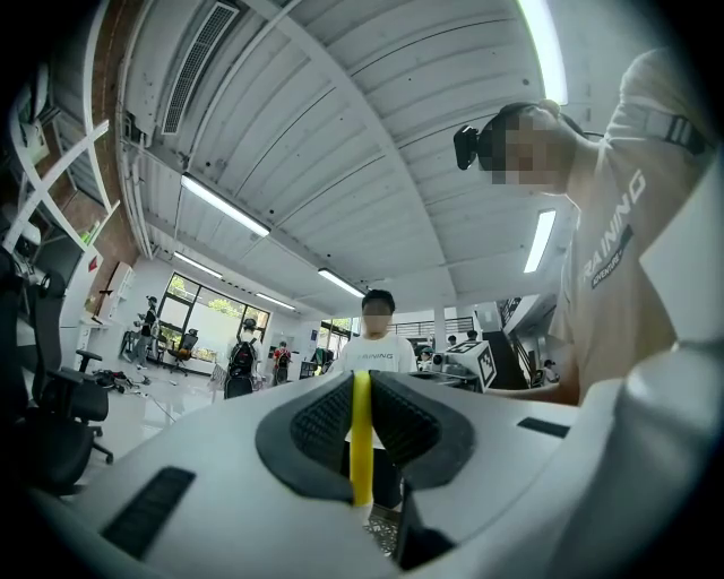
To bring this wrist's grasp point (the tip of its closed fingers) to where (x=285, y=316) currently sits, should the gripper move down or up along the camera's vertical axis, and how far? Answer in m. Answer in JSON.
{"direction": "down", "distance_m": 0.934}

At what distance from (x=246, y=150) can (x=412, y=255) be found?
8.573 ft

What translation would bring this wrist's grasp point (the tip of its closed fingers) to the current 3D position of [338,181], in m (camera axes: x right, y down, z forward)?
(-0.230, -1.190, 1.545)

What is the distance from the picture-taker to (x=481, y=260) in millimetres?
2415

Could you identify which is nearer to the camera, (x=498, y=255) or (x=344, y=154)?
(x=344, y=154)

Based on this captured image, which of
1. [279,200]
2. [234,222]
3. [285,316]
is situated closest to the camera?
[279,200]

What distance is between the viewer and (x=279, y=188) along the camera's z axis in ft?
5.726

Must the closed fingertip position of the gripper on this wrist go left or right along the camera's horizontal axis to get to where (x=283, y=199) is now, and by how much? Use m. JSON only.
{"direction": "left", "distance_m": 0.961}

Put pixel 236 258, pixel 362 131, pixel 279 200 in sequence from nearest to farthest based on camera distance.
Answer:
pixel 362 131 → pixel 279 200 → pixel 236 258

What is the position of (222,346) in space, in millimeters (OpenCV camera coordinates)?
(-4184, 1822, 4229)

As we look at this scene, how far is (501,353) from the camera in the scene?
5781 mm

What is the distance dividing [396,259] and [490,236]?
149.4 cm

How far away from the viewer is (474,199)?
1591 mm

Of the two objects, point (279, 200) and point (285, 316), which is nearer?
point (279, 200)

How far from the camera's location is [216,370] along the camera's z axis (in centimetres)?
215.9

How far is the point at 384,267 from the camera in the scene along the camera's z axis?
307.8cm

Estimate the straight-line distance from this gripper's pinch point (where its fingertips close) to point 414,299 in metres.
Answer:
4.290

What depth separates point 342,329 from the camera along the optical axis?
18.680ft

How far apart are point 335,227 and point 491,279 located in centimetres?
319.1

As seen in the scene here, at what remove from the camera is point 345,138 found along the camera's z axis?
123.8cm

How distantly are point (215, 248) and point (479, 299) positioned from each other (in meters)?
5.832

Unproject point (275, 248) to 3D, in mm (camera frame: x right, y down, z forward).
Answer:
(-1480, -687, 2792)

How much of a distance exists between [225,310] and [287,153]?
512.2 cm

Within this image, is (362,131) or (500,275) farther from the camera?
(500,275)

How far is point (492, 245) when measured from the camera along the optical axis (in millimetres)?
2176

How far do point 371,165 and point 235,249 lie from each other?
9.675 ft

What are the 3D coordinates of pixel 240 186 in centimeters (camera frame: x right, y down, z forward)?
(-147.8, -125.8, 168.1)
